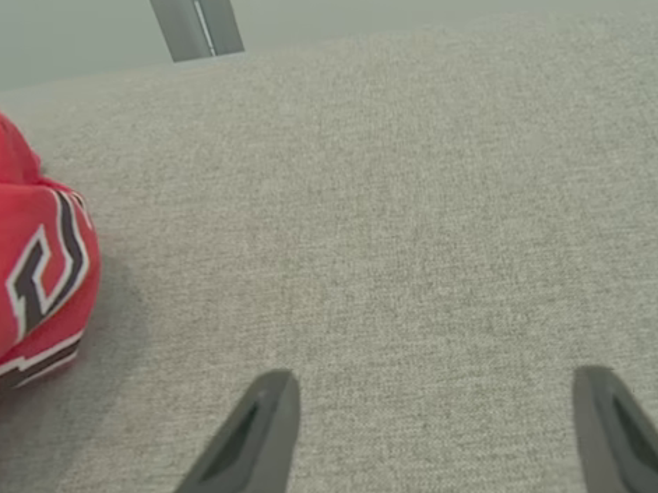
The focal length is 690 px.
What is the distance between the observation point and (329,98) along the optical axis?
12.21 inches

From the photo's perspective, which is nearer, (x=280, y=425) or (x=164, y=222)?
(x=280, y=425)

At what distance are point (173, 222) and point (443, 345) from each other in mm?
114

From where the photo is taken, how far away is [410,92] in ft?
0.990

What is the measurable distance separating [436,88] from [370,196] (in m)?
0.086

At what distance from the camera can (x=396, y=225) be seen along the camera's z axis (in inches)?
8.89

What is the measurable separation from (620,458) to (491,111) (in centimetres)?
21.4

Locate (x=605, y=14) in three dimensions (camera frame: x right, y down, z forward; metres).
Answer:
(0.140, -0.117, 0.350)

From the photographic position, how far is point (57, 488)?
17.2 centimetres

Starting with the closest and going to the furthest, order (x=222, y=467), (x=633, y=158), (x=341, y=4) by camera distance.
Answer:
(x=222, y=467) → (x=633, y=158) → (x=341, y=4)

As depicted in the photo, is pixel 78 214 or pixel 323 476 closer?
pixel 323 476

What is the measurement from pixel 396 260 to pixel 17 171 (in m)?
0.106

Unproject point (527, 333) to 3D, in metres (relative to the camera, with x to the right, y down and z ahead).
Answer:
(0.053, 0.023, 0.179)

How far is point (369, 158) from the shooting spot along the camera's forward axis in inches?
10.27

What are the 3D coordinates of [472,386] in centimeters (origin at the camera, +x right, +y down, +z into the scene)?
(3.7, 3.6, 17.0)

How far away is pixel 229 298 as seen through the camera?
21.4 centimetres

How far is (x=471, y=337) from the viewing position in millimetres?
182

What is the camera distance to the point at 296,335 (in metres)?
0.196

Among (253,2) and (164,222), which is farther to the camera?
(253,2)

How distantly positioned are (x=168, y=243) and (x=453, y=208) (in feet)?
0.318

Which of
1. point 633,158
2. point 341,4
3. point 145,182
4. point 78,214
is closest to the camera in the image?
point 78,214

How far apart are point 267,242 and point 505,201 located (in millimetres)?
80

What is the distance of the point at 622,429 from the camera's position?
8.7cm
